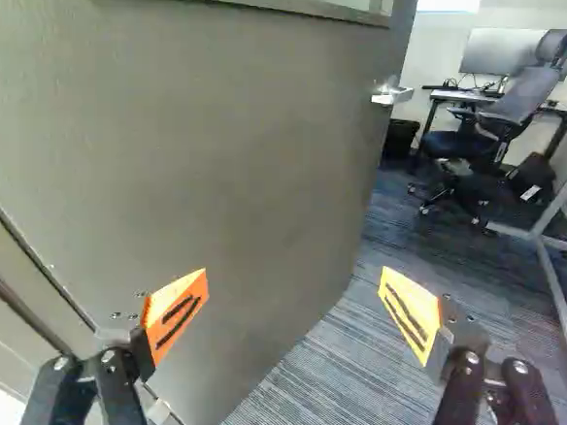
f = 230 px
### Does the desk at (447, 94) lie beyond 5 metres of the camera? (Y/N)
N

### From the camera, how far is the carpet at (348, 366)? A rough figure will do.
~0.96 metres

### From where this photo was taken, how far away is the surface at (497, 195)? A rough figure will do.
~2.10 metres

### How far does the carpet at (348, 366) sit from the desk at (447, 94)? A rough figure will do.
~2.45 metres

